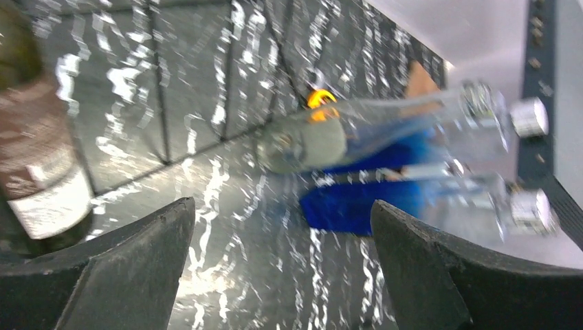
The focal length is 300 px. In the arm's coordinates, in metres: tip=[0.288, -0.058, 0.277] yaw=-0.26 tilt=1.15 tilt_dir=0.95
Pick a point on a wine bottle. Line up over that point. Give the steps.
Wine bottle: at (45, 187)
Spot straight below the gripper: (145, 208)
Gap right in the image ≈ -0.096 m
Gap up in the image ≈ 0.014 m
Image right, in the arm's axes = (cos(yaw), sin(yaw)) = (cos(-0.26), sin(-0.26)) = (0.966, -0.257)
Image up, in the arm's axes = (-sin(yaw), cos(yaw)) = (0.257, 0.966)
Move = gap right · image right + gap up · image up = -0.096 · (0.966, -0.257) + 0.014 · (0.257, 0.966) = (-0.089, 0.038) m
New position = tip + move = (0.288, -0.058) + (-0.089, 0.038) = (0.199, -0.020) m
Distance to move = √((-0.089)² + 0.038²) = 0.097 m
Lined up to begin with (within 0.02 m)? 0.097 ≥ 0.02, so no
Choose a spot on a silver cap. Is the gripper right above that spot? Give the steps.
Silver cap: at (529, 117)
Spot straight below the gripper: (145, 208)
Gap right in the image ≈ 0.279 m
Gap up in the image ≈ 0.091 m
Image right, in the arm's axes = (cos(yaw), sin(yaw)) = (cos(-0.26), sin(-0.26)) = (0.966, -0.257)
Image up, in the arm's axes = (-sin(yaw), cos(yaw)) = (0.257, 0.966)
Move = gap right · image right + gap up · image up = 0.279 · (0.966, -0.257) + 0.091 · (0.257, 0.966) = (0.293, 0.016) m
New position = tip + move = (0.288, -0.058) + (0.293, 0.016) = (0.581, -0.042) m
Distance to move = √(0.293² + 0.016²) = 0.293 m
Lined up (within 0.02 m)? 0.293 ≥ 0.02, so no
